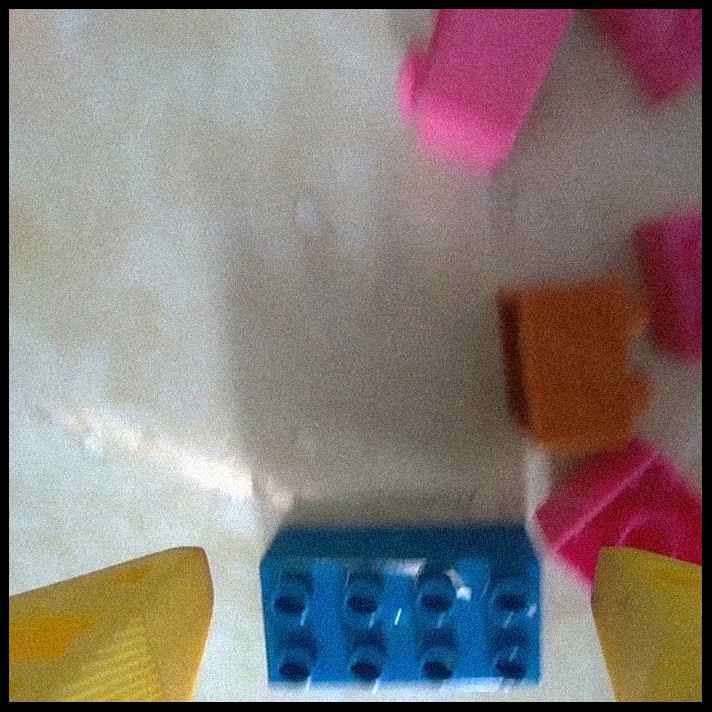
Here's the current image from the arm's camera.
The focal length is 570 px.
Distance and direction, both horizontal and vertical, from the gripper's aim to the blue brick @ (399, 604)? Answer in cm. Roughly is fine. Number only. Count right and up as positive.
[+0, -3]
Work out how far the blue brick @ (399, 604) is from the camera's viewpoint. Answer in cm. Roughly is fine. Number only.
13
